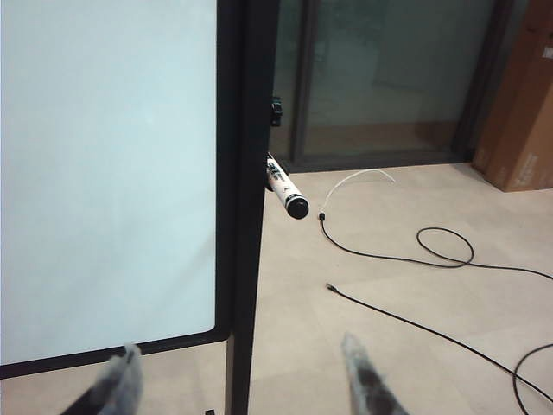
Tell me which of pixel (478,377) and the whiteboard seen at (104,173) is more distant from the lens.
Pixel (478,377).
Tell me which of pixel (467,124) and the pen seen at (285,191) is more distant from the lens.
Pixel (467,124).
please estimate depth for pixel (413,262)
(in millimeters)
~1570mm.
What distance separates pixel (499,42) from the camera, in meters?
~2.081m.
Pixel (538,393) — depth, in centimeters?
~107.7cm.
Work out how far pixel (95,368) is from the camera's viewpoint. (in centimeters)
~105.2cm.
